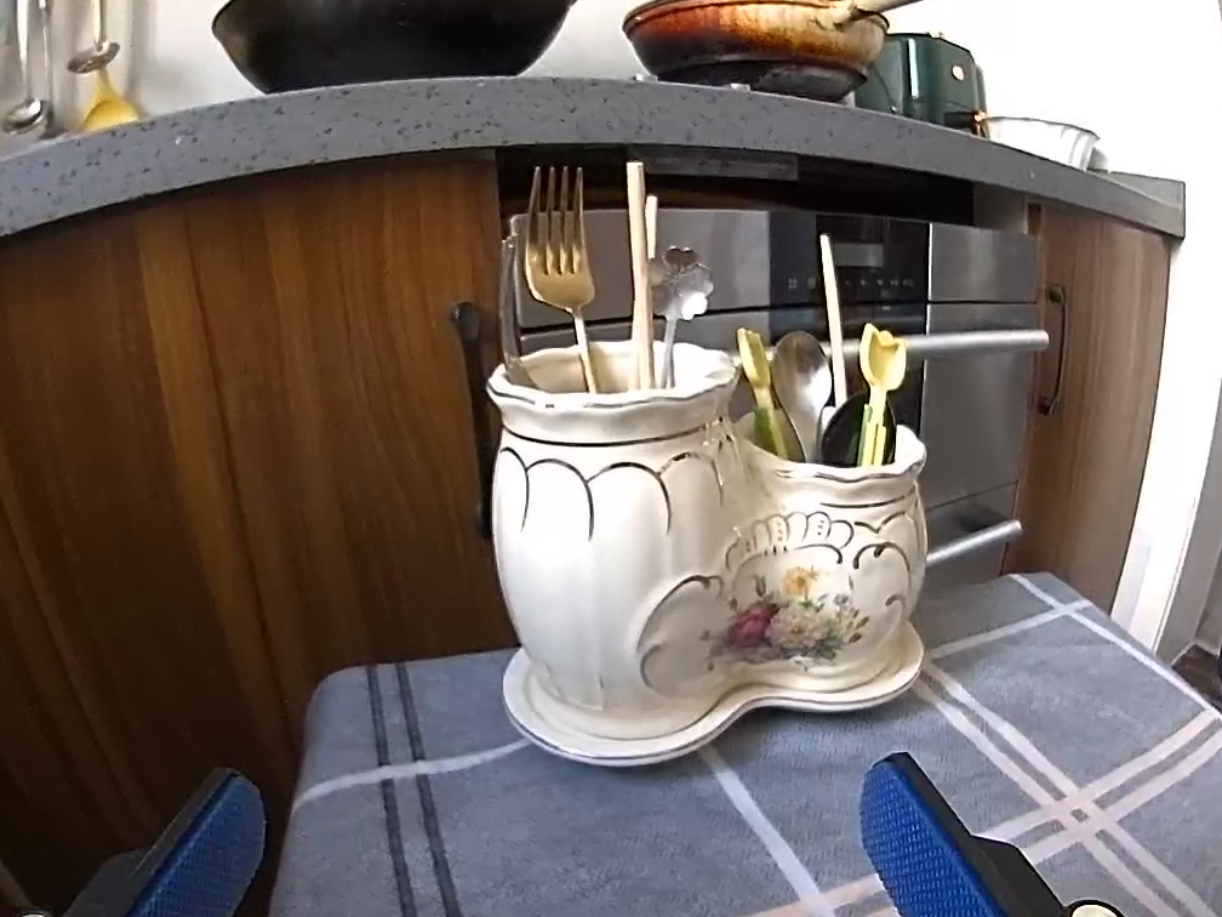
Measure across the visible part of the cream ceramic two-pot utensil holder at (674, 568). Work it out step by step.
Physical size: about 13.3 cm
Opposite edges: (704, 350), (714, 708)
Size in the image = sqrt((714 - 704)^2 + (708 - 350)^2) = 358 px
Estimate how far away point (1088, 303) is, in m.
0.699
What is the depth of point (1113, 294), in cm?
72.0
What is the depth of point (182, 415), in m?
0.382
